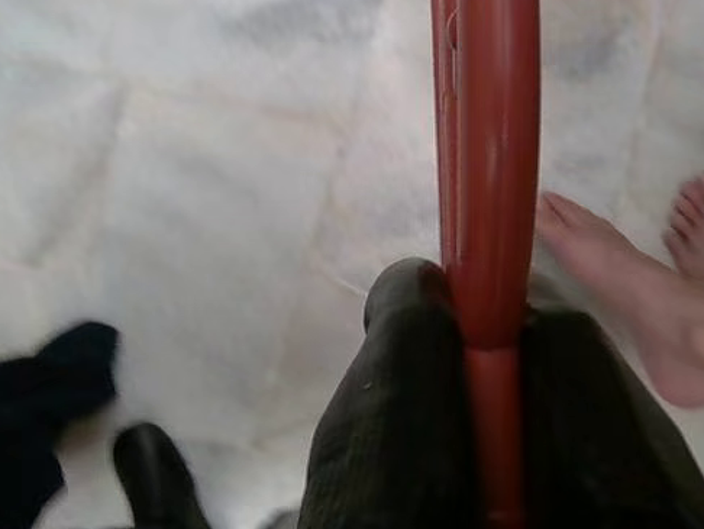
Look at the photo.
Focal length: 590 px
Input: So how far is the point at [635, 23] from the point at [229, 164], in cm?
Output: 50.4cm.
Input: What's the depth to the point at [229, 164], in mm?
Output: 693mm.
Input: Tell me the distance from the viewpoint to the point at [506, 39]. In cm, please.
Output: 6.2cm.
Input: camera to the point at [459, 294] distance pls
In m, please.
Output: 0.071m.
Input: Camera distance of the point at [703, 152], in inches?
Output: 25.5in.
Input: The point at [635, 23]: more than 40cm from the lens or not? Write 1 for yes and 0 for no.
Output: 1
